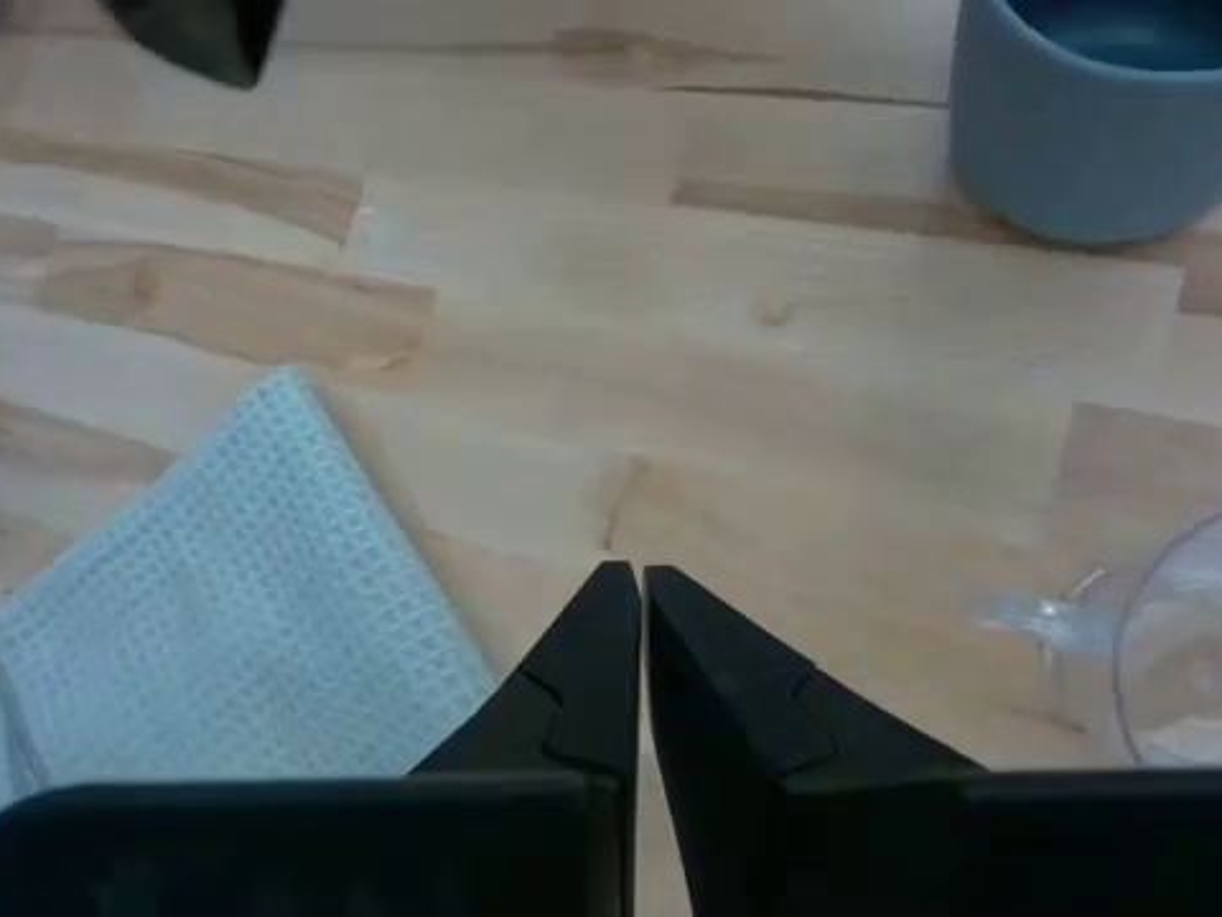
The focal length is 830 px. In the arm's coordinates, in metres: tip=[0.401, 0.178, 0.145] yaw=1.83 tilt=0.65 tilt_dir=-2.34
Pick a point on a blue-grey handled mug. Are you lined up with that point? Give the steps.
Blue-grey handled mug: at (1129, 100)
Where the gripper would land if lowered vertically: (800, 604)
Error right in the image ≈ 0.080 m
Error up in the image ≈ 0.099 m
Image right, in the arm's axes = (cos(yaw), sin(yaw)) = (cos(1.83), sin(1.83)) = (-0.256, 0.967)
Image up, in the arm's axes = (-sin(yaw), cos(yaw)) = (-0.967, -0.256)
Move = error right × image right + error up × image up = 0.080 × (-0.256, 0.967) + 0.099 × (-0.967, -0.256) = (-0.116, 0.052) m
New position = tip + move = (0.401, 0.178) + (-0.116, 0.052) = (0.285, 0.230) m
Length of the move = √((-0.116)² + 0.052²) = 0.127 m
Lined up (within 0.02 m)? 0.127 ≥ 0.02, so no
